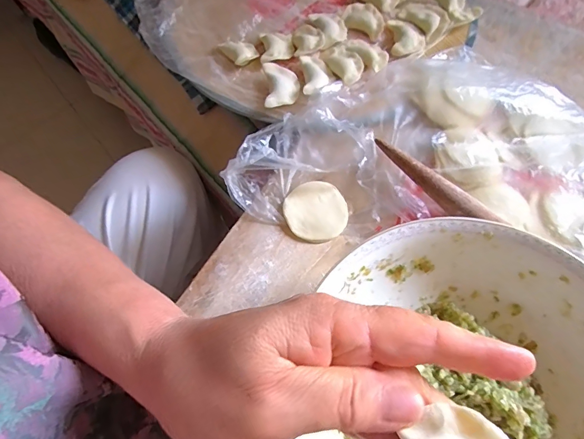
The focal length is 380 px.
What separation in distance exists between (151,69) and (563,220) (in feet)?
1.827

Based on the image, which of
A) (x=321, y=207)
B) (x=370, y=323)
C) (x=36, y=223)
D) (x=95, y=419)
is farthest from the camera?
(x=321, y=207)

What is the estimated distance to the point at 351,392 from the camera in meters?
0.133

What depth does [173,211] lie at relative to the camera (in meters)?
0.457

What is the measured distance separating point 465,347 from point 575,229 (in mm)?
226

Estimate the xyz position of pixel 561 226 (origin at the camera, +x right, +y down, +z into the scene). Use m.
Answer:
(0.214, 0.005, 0.300)

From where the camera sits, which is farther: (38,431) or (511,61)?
(511,61)

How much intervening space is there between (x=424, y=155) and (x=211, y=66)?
238 mm

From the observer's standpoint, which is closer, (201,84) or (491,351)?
(491,351)

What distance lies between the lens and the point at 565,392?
0.258m

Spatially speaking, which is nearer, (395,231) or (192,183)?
(395,231)

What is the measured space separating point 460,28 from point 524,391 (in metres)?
0.372

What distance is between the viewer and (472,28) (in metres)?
0.428

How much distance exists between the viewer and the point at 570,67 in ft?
1.361

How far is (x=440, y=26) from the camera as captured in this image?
415 millimetres

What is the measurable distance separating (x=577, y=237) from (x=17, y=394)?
0.370m

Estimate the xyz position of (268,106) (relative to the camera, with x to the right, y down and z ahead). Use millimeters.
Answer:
(-24, -111, 373)

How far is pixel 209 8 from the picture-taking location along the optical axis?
1.479 feet

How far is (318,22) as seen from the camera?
0.426 m

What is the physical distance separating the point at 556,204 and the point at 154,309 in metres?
0.314

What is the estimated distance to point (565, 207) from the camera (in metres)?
0.306

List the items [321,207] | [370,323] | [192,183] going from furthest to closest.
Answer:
[192,183] → [321,207] → [370,323]

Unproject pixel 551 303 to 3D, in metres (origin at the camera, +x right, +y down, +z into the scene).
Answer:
(0.181, 0.059, 0.263)
